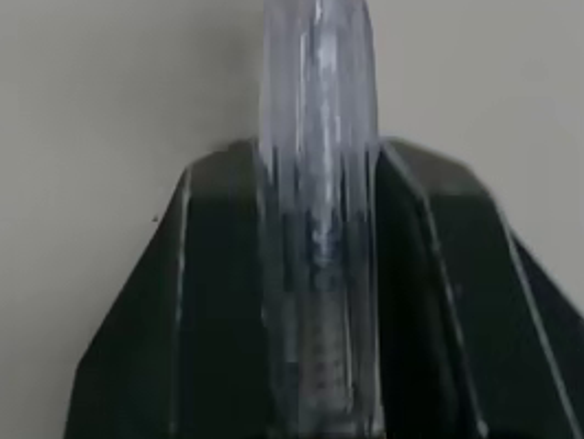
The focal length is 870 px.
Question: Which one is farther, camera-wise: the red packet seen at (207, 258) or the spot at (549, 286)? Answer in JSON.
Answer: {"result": null}

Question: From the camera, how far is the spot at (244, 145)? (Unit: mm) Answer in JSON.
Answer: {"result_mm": 93}

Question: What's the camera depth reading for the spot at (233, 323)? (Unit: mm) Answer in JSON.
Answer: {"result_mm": 64}

